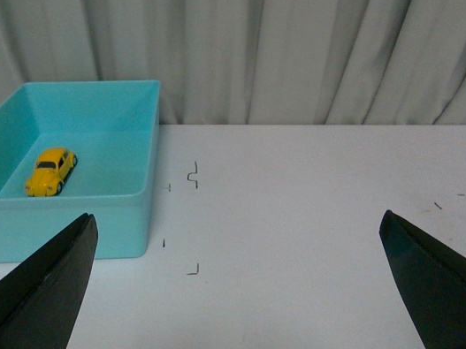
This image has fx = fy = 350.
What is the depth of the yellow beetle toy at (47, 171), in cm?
47.7
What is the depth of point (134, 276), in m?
0.389
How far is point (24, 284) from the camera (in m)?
0.071
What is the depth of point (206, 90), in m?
0.588
